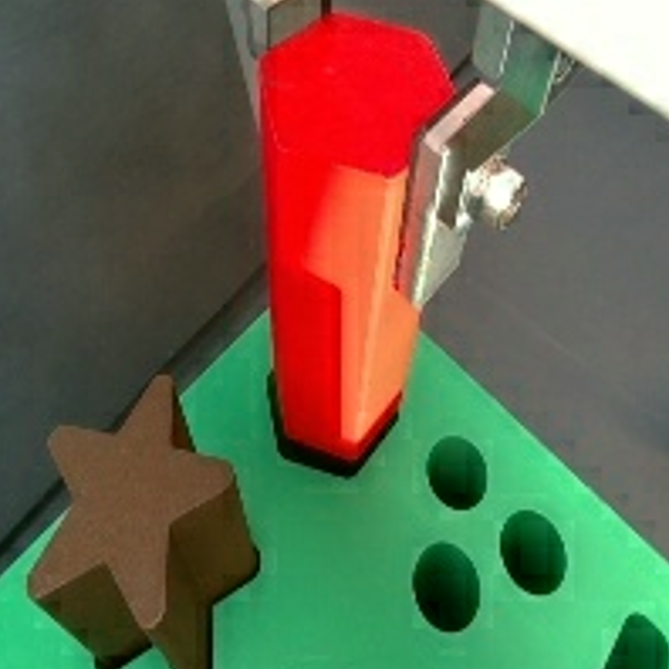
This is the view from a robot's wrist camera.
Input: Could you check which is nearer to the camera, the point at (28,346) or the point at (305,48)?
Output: point at (305,48)
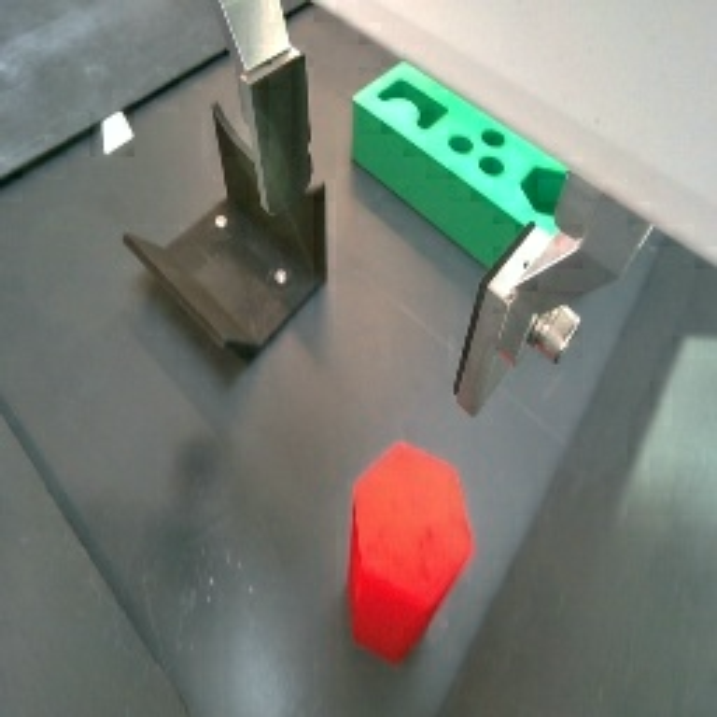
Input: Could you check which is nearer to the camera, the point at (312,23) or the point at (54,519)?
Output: point at (54,519)
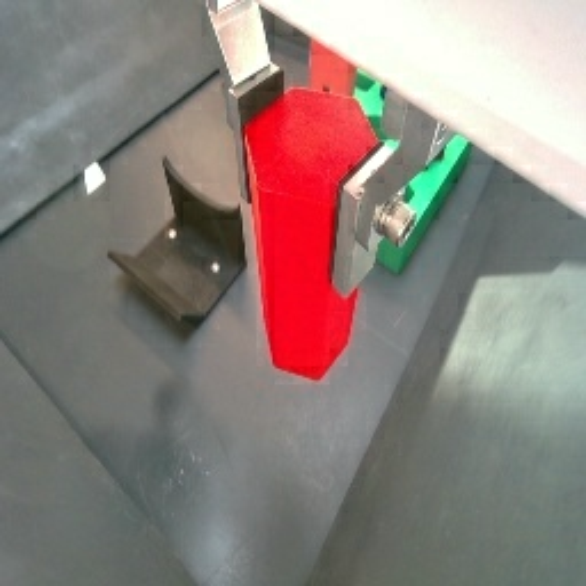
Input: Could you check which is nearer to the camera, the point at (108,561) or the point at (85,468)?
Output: point at (108,561)
